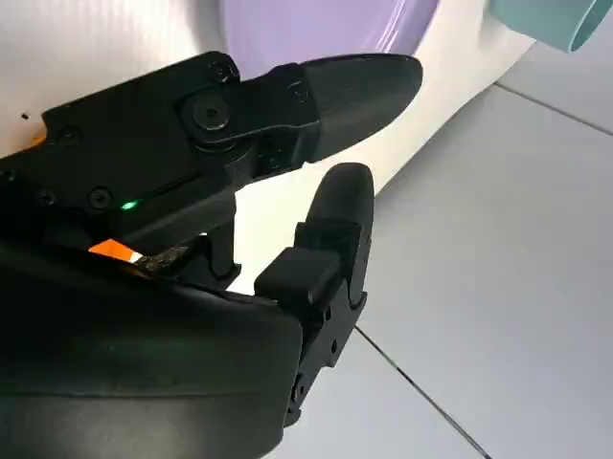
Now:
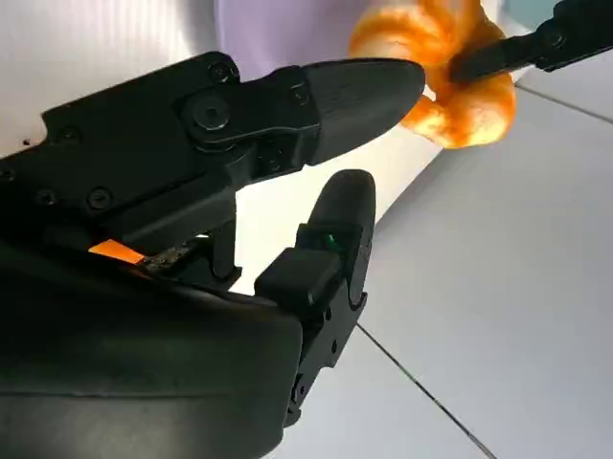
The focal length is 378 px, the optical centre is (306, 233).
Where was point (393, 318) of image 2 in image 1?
[387, 317]
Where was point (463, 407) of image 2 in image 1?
[455, 405]
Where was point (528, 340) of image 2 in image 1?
[519, 340]
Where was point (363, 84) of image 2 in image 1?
on the gripper
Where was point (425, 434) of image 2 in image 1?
[419, 432]
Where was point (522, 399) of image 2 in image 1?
[513, 397]
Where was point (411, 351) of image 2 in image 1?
[405, 350]
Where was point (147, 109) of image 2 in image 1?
on the gripper
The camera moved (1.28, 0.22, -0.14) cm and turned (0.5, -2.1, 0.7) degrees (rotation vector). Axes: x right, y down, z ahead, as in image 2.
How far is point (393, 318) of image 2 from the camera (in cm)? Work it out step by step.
In image 1: (387, 317)
Lens distortion: small
With the camera's turn undone = (387, 317) rotated by (-0.5, 2.1, -0.7) degrees = (403, 320)
Parallax in x = 403 − 393 = 10 px
Pixels from centre = 403 − 306 = 97 px
Depth = (focal length × move right − pixels from centre × move ahead) ÷ parallax = (378 × 1.28 − 97 × (-0.14)) ÷ 10 = (483.84 − (-13.58)) ÷ 10 = 497.42 ÷ 10 = 49.7 cm
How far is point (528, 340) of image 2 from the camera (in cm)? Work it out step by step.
In image 1: (519, 340)
Lens distortion: small
With the camera's turn undone = (519, 340) rotated by (-0.5, 2.1, -0.7) degrees = (540, 343)
Parallax in x = 540 − 528 = 12 px
Pixels from centre = 540 − 306 = 234 px
Depth = (focal length × move right − pixels from centre × move ahead) ÷ parallax = (378 × 1.28 − 234 × (-0.14)) ÷ 12 = (483.84 − (-32.76)) ÷ 12 = 516.6 ÷ 12 = 43.1 cm
